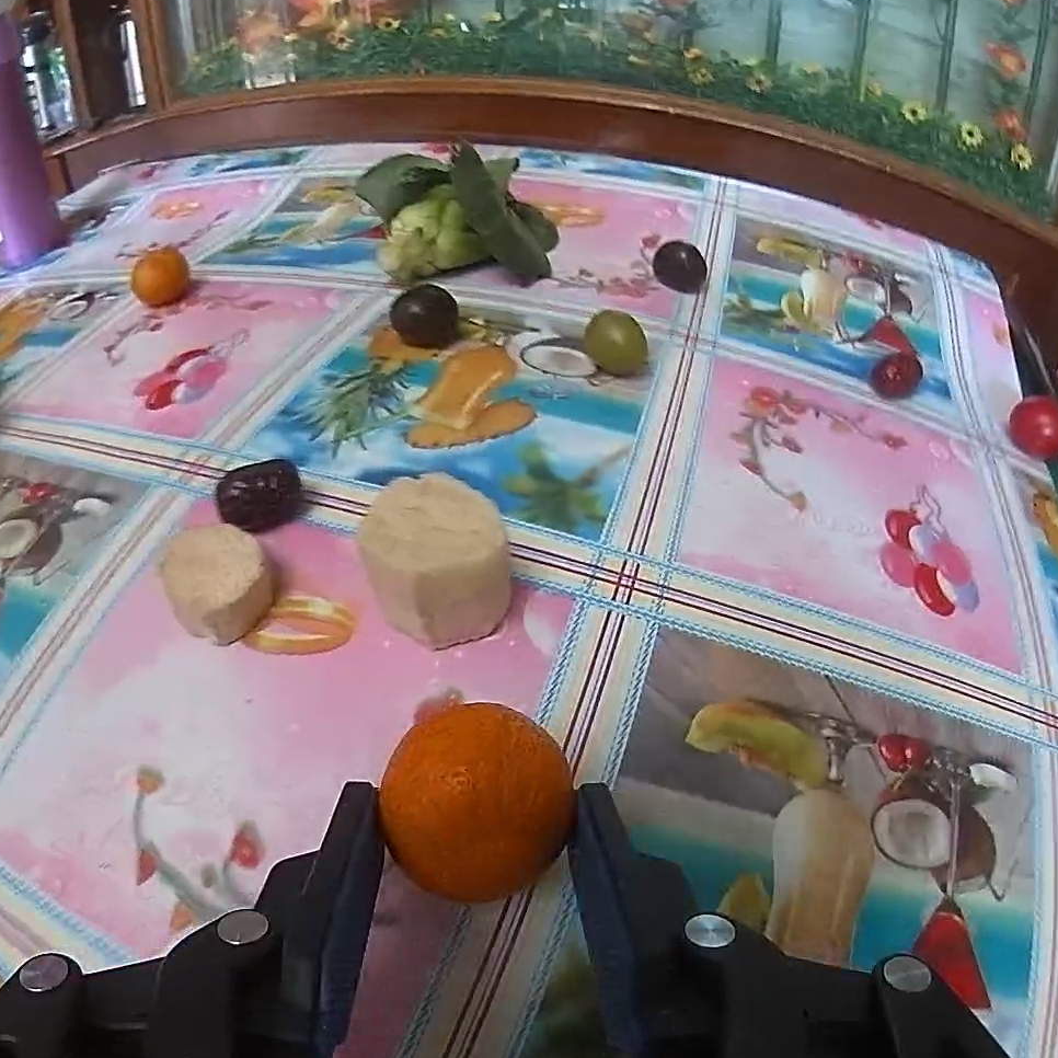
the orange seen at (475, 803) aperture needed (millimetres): 33
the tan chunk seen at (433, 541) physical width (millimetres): 32
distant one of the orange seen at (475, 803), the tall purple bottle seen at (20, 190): tall purple bottle
